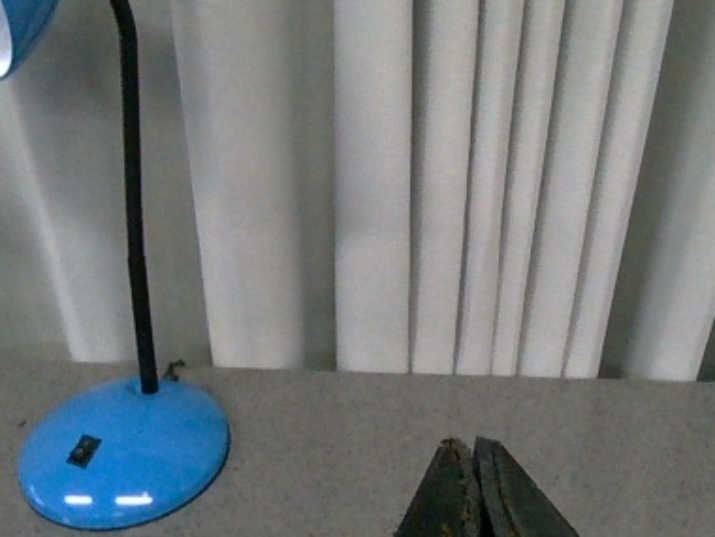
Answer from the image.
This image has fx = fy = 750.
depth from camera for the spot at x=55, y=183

Approximately 53.9 centimeters

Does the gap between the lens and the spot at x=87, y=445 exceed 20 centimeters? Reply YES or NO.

YES

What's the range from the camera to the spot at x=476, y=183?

Approximately 51.2 centimeters

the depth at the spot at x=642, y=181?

Approximately 54.3 centimeters

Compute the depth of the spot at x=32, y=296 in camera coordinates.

Approximately 64.1 centimeters

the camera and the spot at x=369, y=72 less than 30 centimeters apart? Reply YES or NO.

NO

